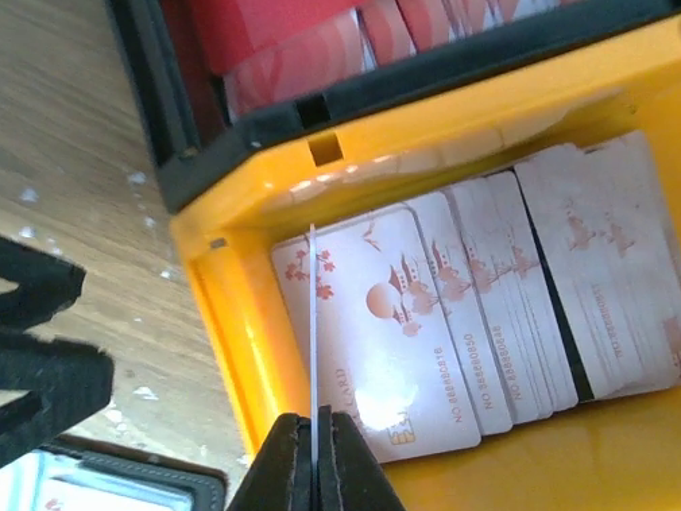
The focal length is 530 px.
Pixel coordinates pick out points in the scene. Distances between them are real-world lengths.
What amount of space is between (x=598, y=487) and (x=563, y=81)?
0.106 metres

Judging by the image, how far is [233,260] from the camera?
159 millimetres

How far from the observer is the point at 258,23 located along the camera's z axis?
188 millimetres

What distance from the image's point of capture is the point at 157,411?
20.5cm

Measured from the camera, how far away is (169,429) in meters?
0.205

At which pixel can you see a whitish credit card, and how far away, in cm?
(351,340), 18.9 cm

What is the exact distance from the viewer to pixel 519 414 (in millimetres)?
185

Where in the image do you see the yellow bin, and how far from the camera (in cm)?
(227,326), 16.9 cm

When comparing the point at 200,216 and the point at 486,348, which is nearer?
the point at 200,216

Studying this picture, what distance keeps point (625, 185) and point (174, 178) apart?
0.151 metres

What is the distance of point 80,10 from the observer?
20.5 cm

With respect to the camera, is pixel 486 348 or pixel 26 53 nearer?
pixel 486 348

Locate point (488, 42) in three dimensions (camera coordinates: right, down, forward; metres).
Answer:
(0.034, -0.050, 0.125)

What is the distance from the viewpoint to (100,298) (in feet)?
0.674

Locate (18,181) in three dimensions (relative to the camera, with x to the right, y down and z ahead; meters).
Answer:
(-0.130, -0.030, 0.206)

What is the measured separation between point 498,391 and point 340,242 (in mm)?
75

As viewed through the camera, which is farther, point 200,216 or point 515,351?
point 515,351

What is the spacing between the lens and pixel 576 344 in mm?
185

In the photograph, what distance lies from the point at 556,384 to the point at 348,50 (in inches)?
5.34
